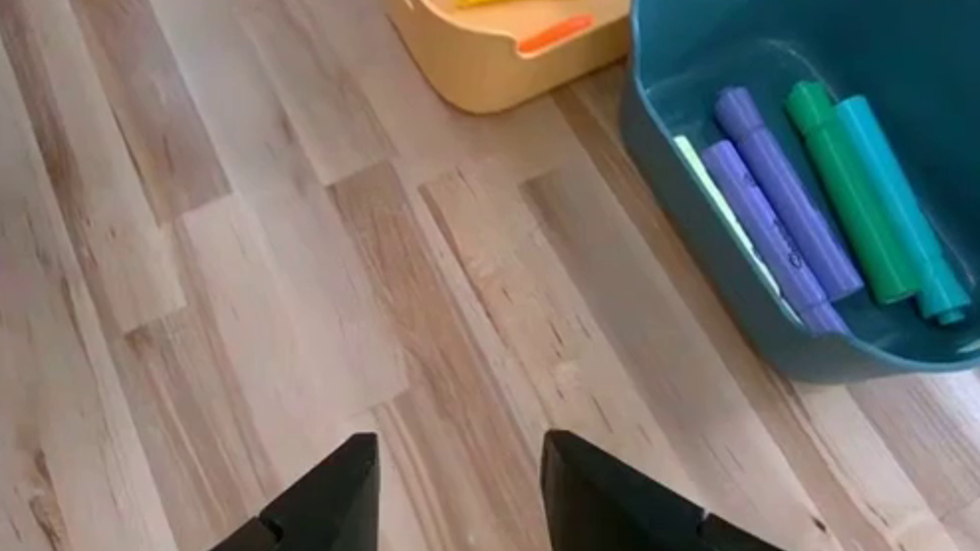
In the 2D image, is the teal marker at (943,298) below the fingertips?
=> no
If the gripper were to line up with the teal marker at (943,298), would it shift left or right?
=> right
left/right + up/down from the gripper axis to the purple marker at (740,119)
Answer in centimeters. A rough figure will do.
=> right by 16 centimeters; up by 5 centimeters
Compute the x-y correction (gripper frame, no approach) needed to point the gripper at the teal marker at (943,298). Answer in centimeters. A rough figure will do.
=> right by 24 centimeters; down by 3 centimeters
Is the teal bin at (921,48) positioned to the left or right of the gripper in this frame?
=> right
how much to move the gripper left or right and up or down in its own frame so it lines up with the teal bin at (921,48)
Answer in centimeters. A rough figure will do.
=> right by 23 centimeters; up by 8 centimeters
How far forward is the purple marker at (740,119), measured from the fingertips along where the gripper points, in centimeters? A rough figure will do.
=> 25 centimeters
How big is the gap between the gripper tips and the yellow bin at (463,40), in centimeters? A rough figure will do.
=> 23 centimeters
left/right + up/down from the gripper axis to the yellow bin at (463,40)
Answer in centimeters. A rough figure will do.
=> right by 1 centimeter; up by 8 centimeters
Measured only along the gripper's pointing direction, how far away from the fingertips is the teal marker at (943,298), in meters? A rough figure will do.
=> 0.19 meters
